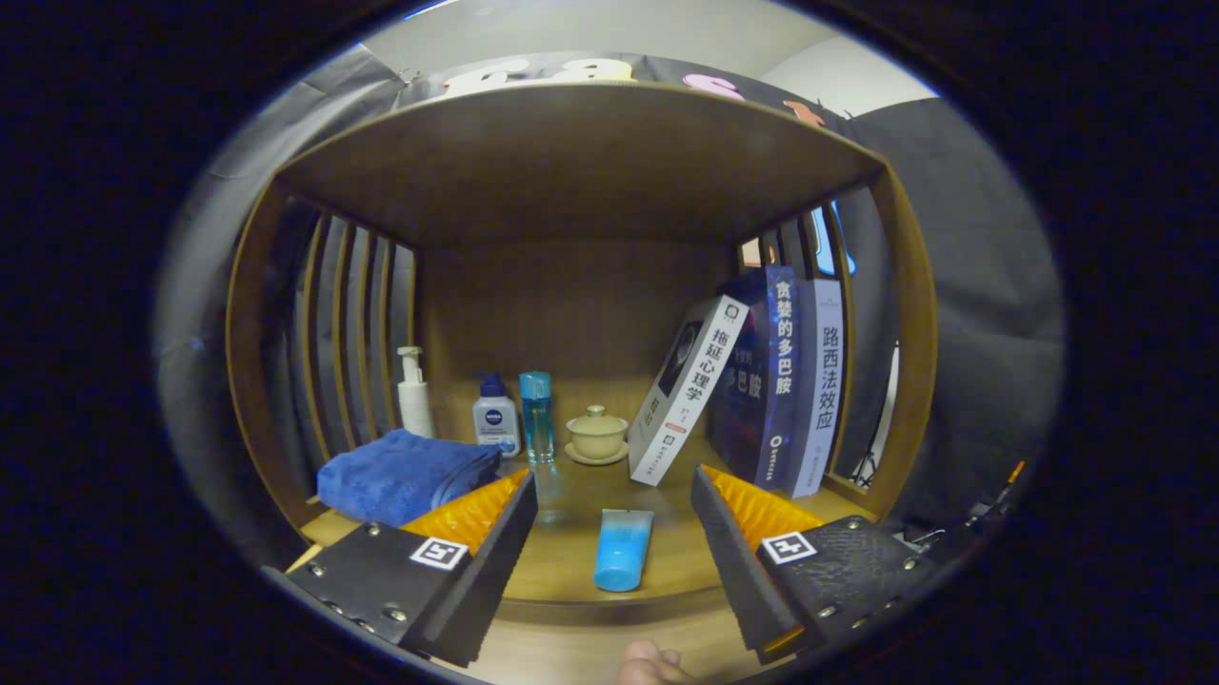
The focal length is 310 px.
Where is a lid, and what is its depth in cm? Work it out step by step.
Pixel: (594, 424)
Opposite edges: (569, 420), (624, 420)
Apparent span = 624 - 569 = 55 px
True span ~ 7.4 cm
Distance from the camera = focal length * true span / apparent span = 310 * 7.4 / 55 = 41.7 cm
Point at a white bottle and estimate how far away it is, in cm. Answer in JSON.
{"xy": [497, 426], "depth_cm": 41.3}
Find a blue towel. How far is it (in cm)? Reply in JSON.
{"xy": [404, 474], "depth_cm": 21.3}
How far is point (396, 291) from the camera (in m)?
0.401
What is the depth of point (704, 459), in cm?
38.7
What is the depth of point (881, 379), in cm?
61.8
